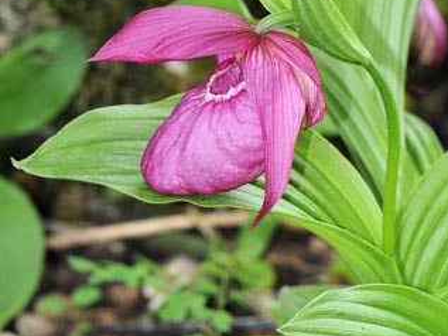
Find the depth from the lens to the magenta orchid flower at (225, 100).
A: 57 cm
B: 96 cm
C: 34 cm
A: 57 cm
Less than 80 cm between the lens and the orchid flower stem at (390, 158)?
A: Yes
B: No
A: Yes
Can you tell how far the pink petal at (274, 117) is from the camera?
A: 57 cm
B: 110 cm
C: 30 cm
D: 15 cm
A: 57 cm
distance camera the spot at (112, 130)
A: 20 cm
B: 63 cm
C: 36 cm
B: 63 cm
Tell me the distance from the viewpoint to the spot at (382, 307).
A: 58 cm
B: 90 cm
A: 58 cm
